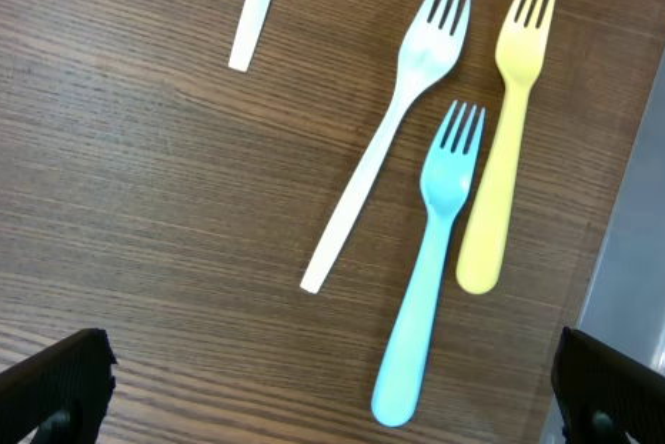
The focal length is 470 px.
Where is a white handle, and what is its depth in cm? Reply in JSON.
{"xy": [360, 184], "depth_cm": 22.6}
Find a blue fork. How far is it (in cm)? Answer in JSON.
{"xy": [445, 179], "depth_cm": 22.8}
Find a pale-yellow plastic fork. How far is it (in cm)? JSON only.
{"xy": [525, 29], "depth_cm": 23.3}
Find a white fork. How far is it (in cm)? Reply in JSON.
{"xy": [434, 39], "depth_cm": 22.0}
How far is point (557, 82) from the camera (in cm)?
24.1
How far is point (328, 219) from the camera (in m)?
0.225
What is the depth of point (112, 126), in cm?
21.4
